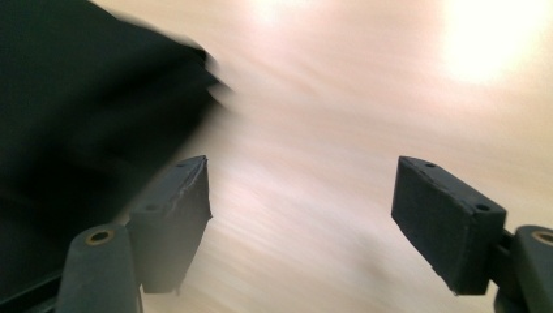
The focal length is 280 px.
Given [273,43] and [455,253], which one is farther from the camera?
[273,43]

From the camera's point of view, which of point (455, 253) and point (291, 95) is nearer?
point (455, 253)

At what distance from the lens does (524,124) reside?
0.18m

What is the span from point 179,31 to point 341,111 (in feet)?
0.63

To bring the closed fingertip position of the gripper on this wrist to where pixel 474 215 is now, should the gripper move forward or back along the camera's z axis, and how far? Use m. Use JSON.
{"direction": "back", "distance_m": 0.046}

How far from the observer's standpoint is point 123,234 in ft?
0.21

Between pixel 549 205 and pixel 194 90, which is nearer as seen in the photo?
pixel 549 205

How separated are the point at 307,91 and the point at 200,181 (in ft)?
0.50

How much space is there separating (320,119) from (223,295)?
13.0cm

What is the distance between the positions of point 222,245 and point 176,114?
10.4cm

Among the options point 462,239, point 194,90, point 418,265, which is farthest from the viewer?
point 194,90

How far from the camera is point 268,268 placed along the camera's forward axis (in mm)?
157

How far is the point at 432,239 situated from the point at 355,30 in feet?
0.72

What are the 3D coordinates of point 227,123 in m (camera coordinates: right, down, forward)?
(-0.037, -0.025, 0.217)

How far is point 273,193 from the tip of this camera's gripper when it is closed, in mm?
71

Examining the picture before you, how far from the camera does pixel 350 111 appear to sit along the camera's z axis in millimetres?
205

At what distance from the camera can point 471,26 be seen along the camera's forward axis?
23.6 centimetres

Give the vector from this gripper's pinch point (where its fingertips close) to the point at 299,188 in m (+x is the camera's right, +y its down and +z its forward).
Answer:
(0.006, 0.014, 0.067)

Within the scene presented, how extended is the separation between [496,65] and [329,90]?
0.13m

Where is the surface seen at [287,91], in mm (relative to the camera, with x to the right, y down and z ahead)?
(9, -51, 225)

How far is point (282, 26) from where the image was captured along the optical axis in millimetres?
268

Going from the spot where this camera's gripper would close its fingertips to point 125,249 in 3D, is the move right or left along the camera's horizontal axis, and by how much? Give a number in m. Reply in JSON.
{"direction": "left", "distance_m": 0.040}

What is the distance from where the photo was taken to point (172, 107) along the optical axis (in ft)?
0.68

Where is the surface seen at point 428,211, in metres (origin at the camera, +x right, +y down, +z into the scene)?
(0.044, 0.016, 0.082)

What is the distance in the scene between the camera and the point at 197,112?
0.726ft

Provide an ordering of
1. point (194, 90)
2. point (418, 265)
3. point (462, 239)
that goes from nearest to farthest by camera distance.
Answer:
point (462, 239) → point (418, 265) → point (194, 90)

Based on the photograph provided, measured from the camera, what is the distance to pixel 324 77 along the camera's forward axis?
22.7cm
